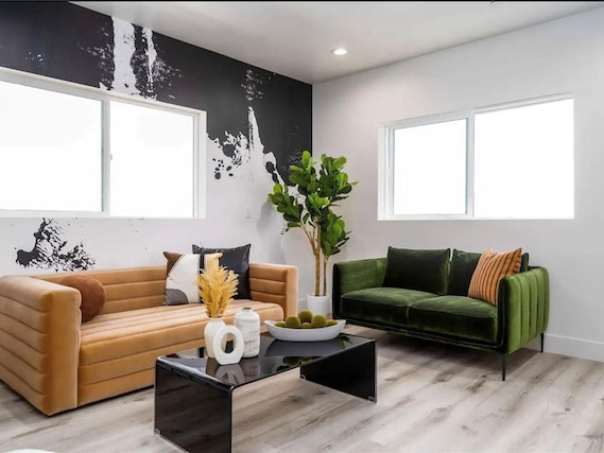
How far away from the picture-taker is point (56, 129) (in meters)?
3.06

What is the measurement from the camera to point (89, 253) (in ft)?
10.2

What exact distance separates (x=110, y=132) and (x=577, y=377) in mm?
3556

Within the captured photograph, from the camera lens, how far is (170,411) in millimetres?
1929

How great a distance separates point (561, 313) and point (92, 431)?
313 cm

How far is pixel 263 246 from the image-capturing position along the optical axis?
14.4 feet

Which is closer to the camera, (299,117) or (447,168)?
(447,168)

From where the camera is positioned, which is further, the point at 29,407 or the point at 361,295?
the point at 361,295

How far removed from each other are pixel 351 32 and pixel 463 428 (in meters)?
2.13

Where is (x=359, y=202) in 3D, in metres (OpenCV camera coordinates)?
(0.57, -0.25, 4.52)

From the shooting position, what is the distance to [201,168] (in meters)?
3.87

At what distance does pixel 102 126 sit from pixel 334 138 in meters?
2.35

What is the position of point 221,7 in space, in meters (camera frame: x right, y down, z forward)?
(-0.07, -0.18, 0.36)

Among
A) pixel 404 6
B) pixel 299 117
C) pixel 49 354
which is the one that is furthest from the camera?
pixel 299 117

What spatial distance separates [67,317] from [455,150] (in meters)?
3.13

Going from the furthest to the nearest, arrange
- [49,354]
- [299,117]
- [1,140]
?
[299,117], [1,140], [49,354]

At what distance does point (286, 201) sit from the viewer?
13.8 ft

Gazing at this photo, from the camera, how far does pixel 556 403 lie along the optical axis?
239 centimetres

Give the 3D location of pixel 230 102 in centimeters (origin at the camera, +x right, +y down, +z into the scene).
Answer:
(-65, -114, 408)

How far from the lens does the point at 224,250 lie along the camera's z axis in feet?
11.6

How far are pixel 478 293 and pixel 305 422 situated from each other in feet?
5.48

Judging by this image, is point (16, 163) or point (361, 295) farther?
point (361, 295)

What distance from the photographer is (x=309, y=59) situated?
1.16 m
